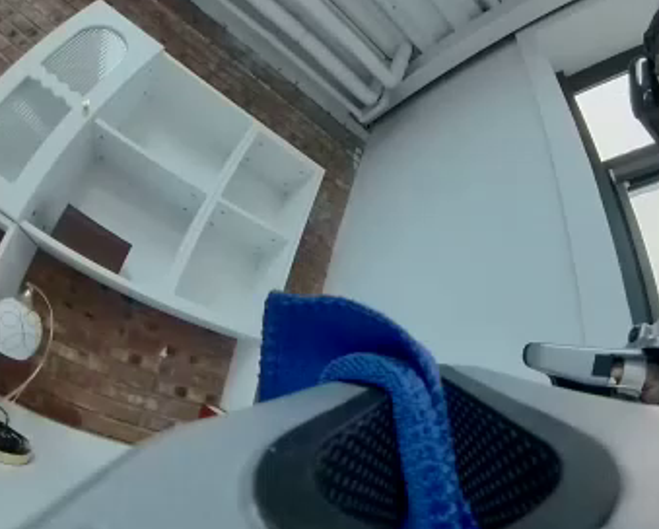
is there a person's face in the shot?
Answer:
no
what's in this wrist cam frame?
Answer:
A blue cloth draped over a dark textured gripper pad, with a white shelving unit against a brick wall, a white wall and a window behind it.
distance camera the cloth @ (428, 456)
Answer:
83 millimeters
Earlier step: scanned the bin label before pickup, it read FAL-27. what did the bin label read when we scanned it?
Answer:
FAL-27
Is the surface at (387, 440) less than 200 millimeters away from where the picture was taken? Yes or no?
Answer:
yes
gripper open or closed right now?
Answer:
can't tell from this view
